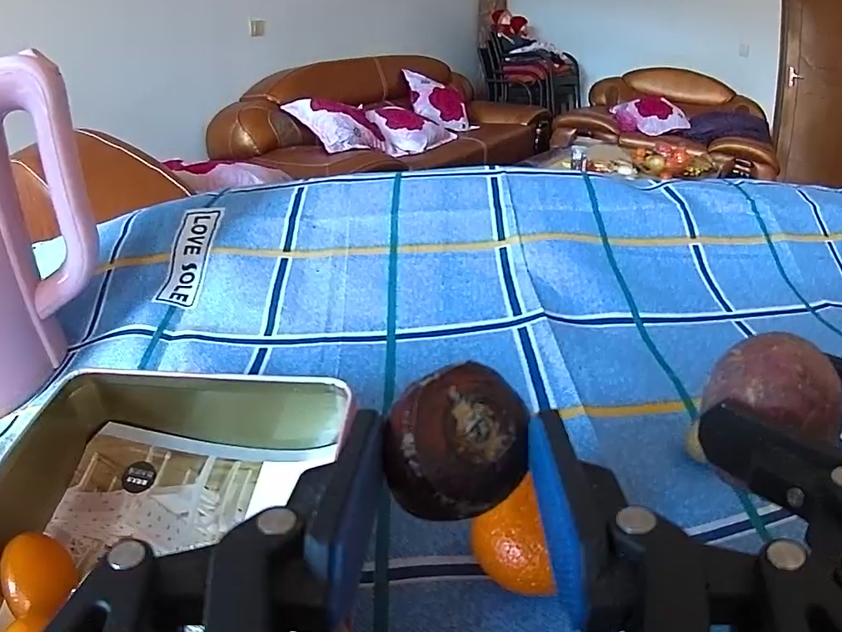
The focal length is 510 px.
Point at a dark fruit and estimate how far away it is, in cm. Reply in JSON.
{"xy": [457, 453], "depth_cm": 11.3}
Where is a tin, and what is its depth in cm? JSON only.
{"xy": [206, 388], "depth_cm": 20.2}
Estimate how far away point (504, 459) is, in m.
0.12
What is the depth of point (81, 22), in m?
1.49
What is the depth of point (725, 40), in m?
3.30
